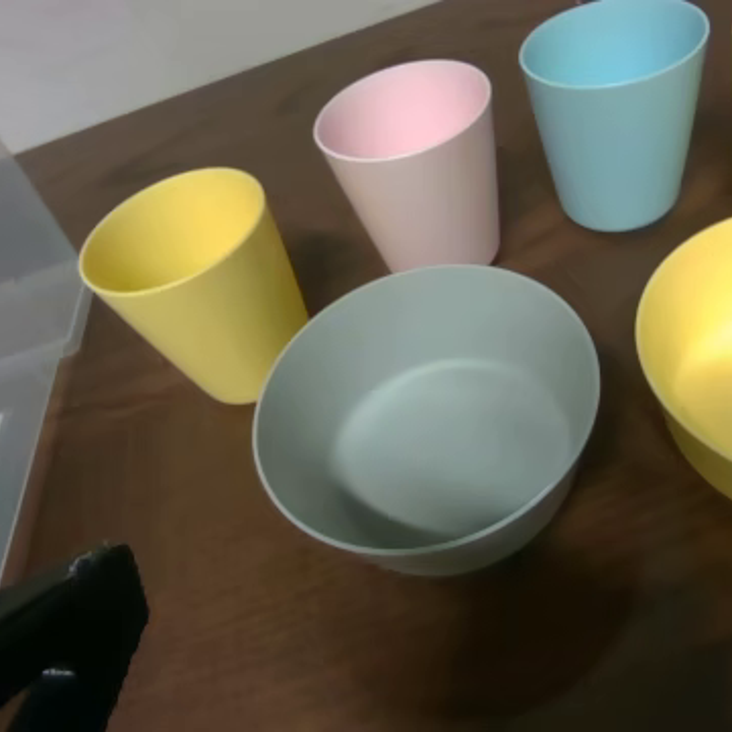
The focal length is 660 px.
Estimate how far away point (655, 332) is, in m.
0.228
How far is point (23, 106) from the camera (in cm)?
52.4
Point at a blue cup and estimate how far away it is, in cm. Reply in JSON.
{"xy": [613, 51], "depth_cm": 30.1}
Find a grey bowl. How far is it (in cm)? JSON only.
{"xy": [428, 403], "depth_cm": 27.4}
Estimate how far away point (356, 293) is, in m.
0.256
